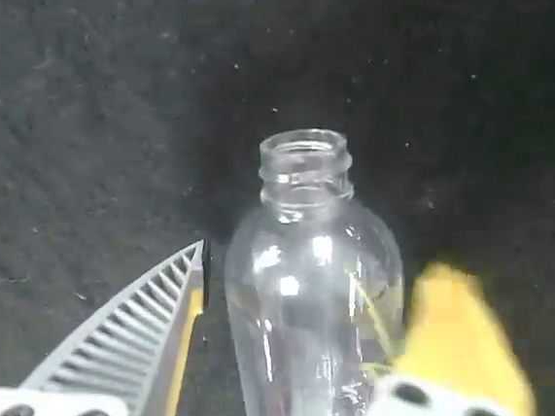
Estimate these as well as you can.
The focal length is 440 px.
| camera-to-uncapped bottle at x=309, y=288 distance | 4.2 inches |
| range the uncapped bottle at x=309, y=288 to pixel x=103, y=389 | 1.9 inches |
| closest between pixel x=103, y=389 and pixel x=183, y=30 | pixel x=103, y=389 |
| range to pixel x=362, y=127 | 4.6 inches |
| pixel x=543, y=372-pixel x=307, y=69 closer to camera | pixel x=307, y=69 |
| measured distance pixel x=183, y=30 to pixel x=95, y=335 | 3.0 inches |
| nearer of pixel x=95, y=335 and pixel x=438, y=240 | pixel x=95, y=335 |
